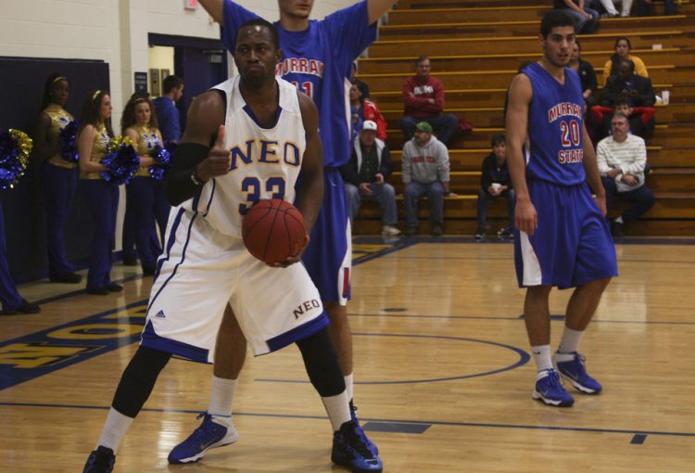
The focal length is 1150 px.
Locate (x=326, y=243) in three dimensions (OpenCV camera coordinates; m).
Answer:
(-0.08, 0.03, 4.41)

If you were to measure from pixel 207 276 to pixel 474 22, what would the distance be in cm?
1390

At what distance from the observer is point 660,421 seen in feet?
15.8

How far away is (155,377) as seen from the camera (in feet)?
12.5

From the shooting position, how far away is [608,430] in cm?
466

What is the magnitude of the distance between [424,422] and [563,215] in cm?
114

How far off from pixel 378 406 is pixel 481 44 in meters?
12.1

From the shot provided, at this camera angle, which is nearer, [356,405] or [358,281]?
[356,405]

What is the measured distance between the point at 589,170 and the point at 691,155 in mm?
8751

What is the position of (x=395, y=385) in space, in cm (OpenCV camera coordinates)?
(23, 72, 557)

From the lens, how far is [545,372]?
17.0 feet

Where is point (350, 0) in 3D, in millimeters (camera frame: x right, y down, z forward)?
(49, -3551, 17266)

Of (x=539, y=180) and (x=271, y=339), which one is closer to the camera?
(x=271, y=339)

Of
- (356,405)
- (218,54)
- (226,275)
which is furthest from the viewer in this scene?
(218,54)

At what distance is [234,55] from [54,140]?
5.60m

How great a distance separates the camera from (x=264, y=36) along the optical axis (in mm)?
3775

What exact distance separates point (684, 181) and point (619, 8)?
16.3 feet

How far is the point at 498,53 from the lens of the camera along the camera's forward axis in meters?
16.4

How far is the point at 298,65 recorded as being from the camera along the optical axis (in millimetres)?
4410

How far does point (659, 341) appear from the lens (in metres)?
6.67

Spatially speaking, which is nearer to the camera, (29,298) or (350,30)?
(350,30)

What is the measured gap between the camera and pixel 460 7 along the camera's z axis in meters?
17.6

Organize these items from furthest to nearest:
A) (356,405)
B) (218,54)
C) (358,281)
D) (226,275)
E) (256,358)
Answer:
(218,54), (358,281), (256,358), (356,405), (226,275)
